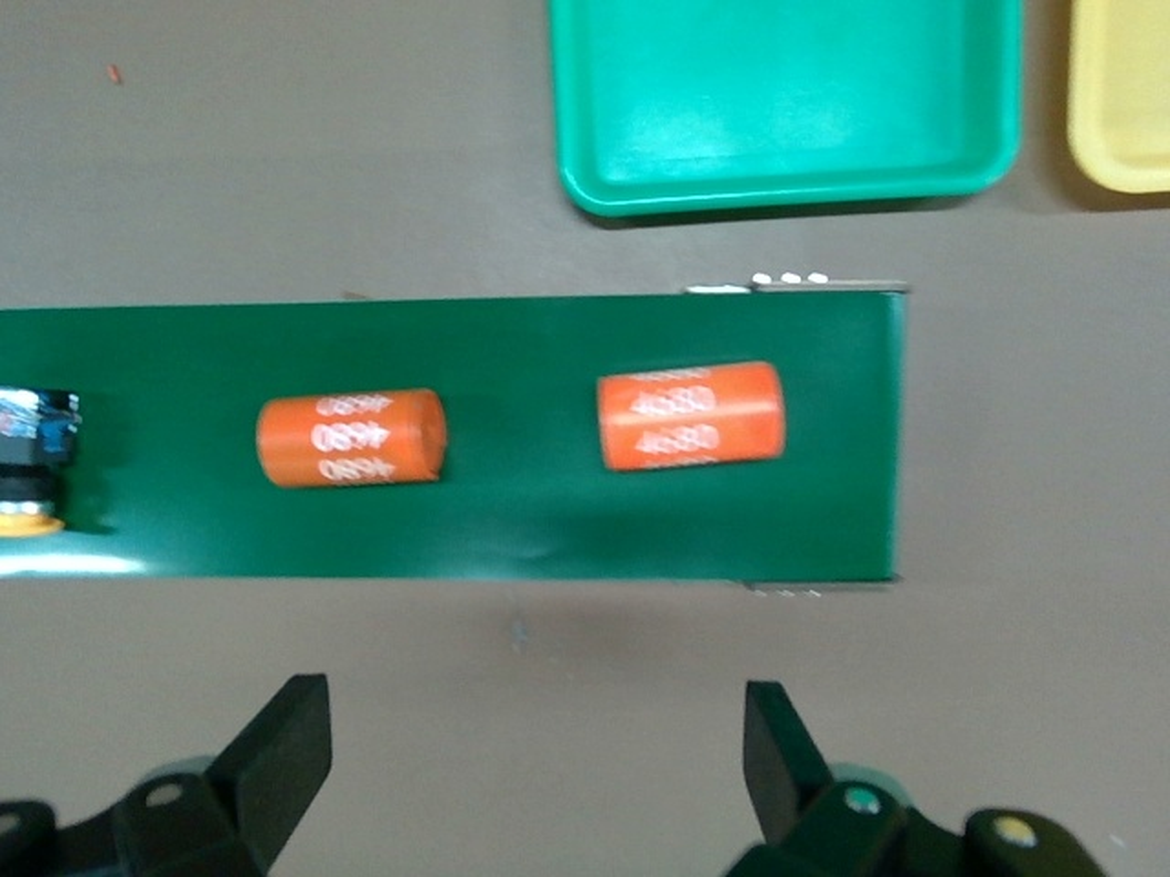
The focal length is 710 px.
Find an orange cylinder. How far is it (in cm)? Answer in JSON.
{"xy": [717, 412], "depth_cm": 32.8}
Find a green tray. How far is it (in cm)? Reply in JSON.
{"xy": [172, 497], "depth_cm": 37.7}
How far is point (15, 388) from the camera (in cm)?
37.3
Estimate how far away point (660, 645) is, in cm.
45.0
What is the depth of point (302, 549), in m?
0.376
